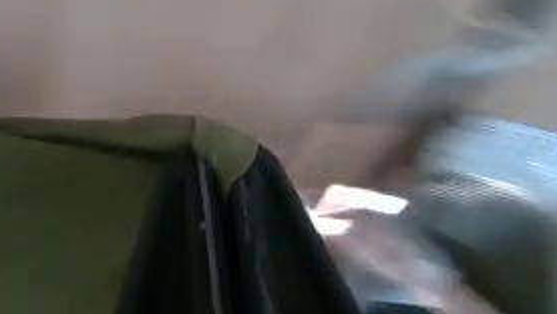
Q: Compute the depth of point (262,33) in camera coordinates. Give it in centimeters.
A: 90.6
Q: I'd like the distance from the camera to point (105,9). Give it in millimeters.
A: 763
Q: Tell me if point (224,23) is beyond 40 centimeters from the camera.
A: Yep.
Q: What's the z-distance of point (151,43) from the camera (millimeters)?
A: 836
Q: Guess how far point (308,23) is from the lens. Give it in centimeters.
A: 92.4
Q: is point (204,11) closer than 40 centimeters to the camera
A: Nope.
